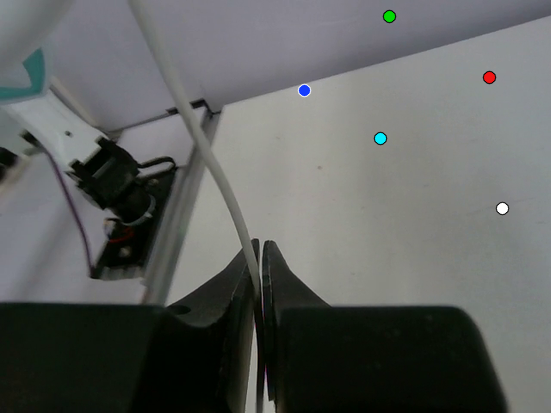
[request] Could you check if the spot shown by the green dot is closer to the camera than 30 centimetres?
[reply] No.
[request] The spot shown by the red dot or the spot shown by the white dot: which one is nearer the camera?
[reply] The spot shown by the white dot.
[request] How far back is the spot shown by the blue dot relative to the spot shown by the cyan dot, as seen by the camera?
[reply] Approx. 15.6 centimetres.
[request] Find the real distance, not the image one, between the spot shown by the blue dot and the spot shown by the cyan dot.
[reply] Approx. 22.5 centimetres.
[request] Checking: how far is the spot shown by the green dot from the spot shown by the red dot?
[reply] Approx. 20.9 centimetres.
